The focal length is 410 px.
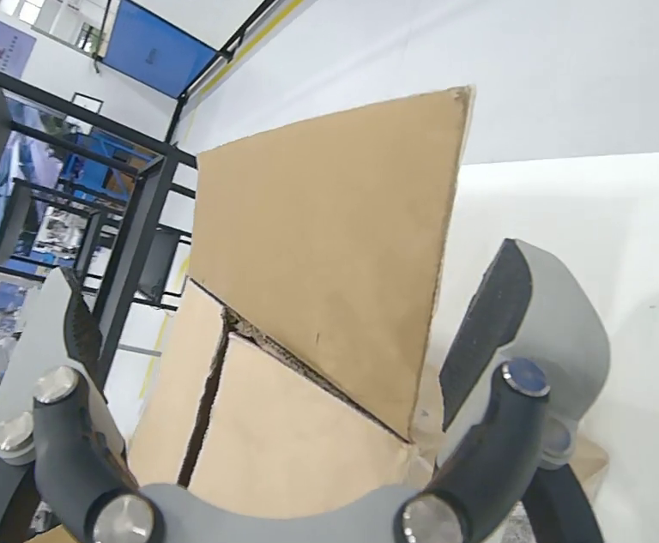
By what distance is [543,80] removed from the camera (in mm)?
1012

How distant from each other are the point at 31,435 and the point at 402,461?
0.112m

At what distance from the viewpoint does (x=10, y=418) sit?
0.078 metres

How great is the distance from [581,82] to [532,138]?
0.159 metres

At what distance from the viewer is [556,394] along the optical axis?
82mm

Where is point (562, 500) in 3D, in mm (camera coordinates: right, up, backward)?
(43, -43, -83)

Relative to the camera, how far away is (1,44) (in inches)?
105.18

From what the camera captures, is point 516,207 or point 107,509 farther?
point 516,207

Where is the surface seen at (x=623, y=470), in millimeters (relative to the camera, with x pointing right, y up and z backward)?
(154, -105, -235)

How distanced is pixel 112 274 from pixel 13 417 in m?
1.007

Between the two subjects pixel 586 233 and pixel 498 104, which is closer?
pixel 586 233

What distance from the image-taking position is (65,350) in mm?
84

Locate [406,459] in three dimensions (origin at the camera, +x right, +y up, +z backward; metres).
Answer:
(0.024, -0.063, -0.147)

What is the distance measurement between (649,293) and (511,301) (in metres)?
0.209

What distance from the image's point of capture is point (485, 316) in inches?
3.68

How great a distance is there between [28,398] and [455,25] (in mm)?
1549

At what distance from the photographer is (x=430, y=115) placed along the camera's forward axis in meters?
0.146

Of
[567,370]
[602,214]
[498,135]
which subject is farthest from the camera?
[498,135]

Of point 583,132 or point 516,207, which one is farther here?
point 583,132

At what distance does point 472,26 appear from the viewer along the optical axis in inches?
48.98

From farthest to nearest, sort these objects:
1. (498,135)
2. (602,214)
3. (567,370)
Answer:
(498,135) → (602,214) → (567,370)

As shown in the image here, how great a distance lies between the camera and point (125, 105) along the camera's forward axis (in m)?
3.257

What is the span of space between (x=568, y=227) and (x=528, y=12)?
1122 mm
